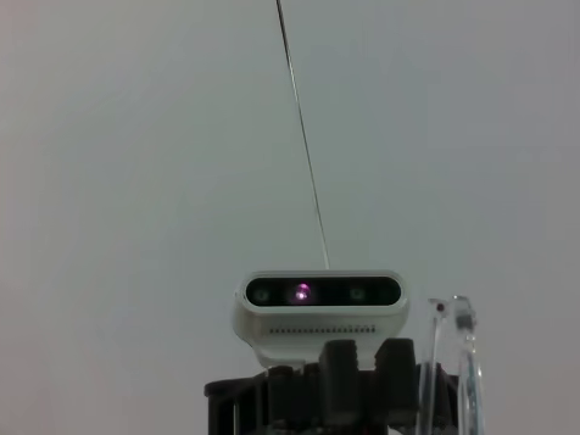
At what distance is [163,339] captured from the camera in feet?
2.493

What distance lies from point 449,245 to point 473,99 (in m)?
0.161

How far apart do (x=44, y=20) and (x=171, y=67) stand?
14.8 centimetres

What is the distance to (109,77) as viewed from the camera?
0.797 meters

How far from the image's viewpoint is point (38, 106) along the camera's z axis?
792mm

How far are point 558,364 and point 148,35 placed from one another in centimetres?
55.3

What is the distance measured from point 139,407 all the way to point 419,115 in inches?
16.70

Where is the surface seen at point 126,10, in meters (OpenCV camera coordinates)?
(-0.178, -0.226, 0.806)

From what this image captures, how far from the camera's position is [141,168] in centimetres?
78.3

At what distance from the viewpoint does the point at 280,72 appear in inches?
31.48

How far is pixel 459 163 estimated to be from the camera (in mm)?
789

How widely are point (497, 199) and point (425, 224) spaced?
0.080m

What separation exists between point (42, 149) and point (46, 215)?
0.071 meters

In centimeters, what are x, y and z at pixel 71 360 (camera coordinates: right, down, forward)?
(-22.4, 14.6, 75.4)

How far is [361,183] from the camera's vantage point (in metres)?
0.786

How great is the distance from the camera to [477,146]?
0.792 m

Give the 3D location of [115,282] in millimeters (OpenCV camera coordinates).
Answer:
(-182, 67, 766)

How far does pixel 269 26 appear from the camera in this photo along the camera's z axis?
2.645 feet
